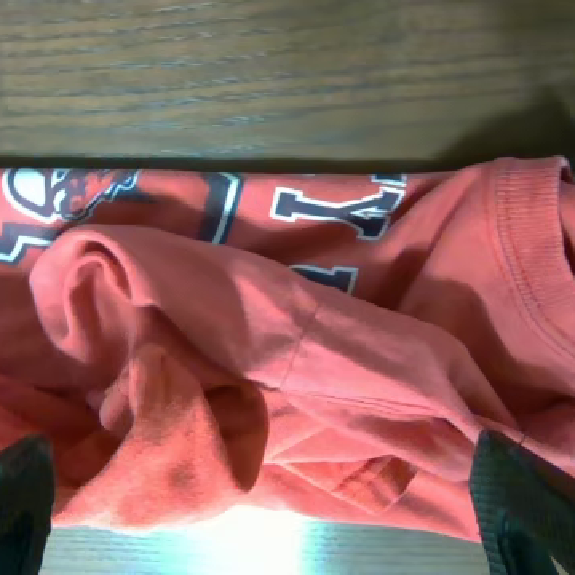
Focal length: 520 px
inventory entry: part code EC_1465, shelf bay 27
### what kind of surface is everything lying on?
a wood-grain surface

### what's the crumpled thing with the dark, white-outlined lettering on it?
it's a red shirt.

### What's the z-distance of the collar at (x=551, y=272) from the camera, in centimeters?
16.6 centimeters

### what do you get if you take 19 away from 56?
it's 37

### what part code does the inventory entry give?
the part code is EC_1465.

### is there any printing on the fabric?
yes, there is

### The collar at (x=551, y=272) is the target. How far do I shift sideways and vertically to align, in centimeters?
right 9.4 centimeters, then up 0.6 centimeters

